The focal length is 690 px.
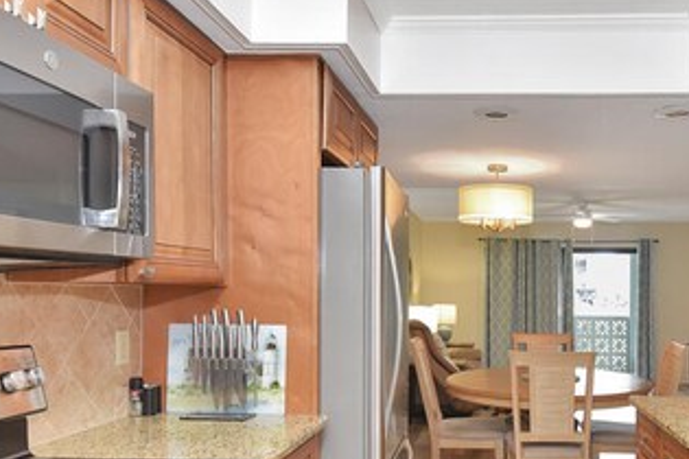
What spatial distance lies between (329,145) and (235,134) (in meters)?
0.32

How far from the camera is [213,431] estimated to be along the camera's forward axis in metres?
2.07

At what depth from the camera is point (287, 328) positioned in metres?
2.35

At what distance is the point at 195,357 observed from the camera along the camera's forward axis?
7.74ft

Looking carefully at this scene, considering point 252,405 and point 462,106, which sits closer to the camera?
point 252,405

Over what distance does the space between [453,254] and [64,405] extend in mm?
7076

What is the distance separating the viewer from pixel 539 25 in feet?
9.07

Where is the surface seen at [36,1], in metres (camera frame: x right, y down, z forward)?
(-0.60, -0.45, 1.55)

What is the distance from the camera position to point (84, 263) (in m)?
1.64

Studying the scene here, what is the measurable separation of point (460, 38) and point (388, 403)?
1.49 meters

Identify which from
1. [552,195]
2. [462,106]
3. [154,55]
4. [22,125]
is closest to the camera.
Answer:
[22,125]

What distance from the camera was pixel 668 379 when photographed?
13.6 feet

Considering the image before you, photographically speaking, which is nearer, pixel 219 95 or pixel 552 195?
pixel 219 95

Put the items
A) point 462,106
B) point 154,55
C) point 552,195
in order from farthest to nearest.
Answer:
point 552,195 > point 462,106 > point 154,55

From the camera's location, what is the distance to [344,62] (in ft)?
8.20

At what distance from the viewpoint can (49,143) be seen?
144 cm

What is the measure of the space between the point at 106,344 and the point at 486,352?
688 centimetres

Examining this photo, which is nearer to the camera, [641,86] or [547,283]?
[641,86]

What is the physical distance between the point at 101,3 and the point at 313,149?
0.80m

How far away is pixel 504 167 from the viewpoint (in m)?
4.62

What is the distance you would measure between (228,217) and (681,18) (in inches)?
74.2

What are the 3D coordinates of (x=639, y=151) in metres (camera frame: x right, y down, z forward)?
(1.78, -0.47, 4.00)

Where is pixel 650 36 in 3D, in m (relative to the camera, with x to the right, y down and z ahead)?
(1.23, -0.77, 2.69)
